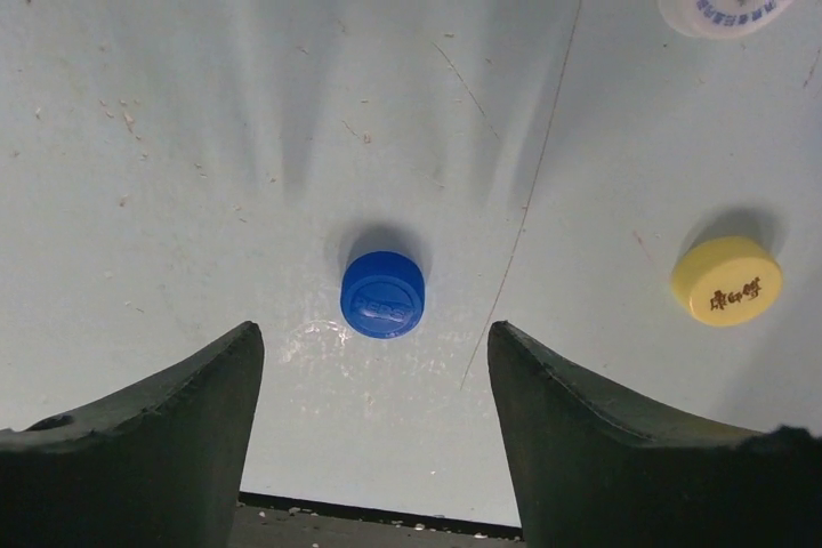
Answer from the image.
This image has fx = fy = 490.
**Question:** Is the blue cap located at x=384, y=285 inside 0.9 centimetres of the manipulator's finger tips? True or false?
**Answer:** False.

**Question:** Left or right of the claw is the yellow cap located at x=726, y=276?
**Answer:** right

**Question:** What's the forward offset of the yellow cap located at x=726, y=276 from the fingertips along the tool axis (centimetres)?
**Answer:** 1.8

